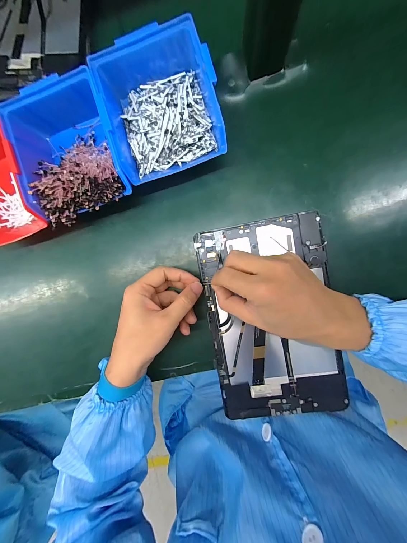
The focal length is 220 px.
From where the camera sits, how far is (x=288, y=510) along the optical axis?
7.79 inches

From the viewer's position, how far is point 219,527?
0.22 metres

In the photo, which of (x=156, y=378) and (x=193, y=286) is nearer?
(x=193, y=286)

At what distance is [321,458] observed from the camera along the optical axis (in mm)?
242

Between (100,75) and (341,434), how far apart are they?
19.20 inches

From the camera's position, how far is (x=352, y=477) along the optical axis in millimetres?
217

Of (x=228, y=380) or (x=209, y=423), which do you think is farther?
(x=209, y=423)

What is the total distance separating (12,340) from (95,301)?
6.23 inches

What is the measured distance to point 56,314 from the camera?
32.8 centimetres

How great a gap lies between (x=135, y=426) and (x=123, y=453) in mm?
37

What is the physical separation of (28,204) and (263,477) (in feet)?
1.32

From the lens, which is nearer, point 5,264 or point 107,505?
point 107,505

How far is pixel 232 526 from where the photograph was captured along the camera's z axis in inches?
8.41

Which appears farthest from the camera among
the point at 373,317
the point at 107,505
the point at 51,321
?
the point at 51,321

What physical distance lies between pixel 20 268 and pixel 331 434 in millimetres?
473

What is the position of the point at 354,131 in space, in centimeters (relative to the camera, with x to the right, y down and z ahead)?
(19.1, -17.7, 27.7)

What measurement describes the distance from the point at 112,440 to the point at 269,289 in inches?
9.46

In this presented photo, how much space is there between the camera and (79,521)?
23.7 cm

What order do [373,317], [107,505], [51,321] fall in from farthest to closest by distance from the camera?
1. [51,321]
2. [107,505]
3. [373,317]

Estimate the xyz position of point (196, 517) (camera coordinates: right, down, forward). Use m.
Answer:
(-0.007, 0.263, 0.234)

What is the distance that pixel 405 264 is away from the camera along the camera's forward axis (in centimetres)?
27.9

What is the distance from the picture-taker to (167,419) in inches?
16.93

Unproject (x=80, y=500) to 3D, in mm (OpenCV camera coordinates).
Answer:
(-139, 261, 249)
